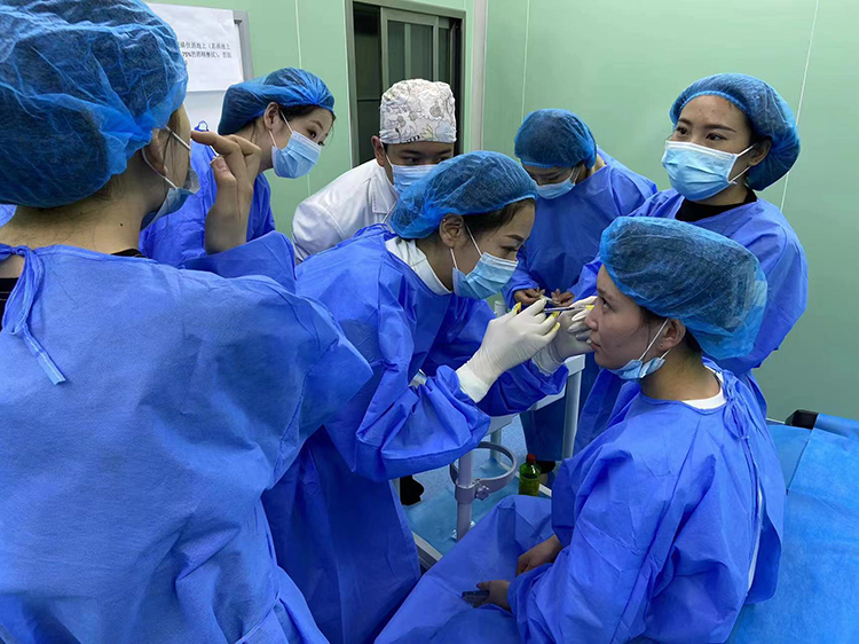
If I'm looking through this camera, how far away is the blue face mask seen at column 172, row 190? (Unit: cm) -> 74.2 cm
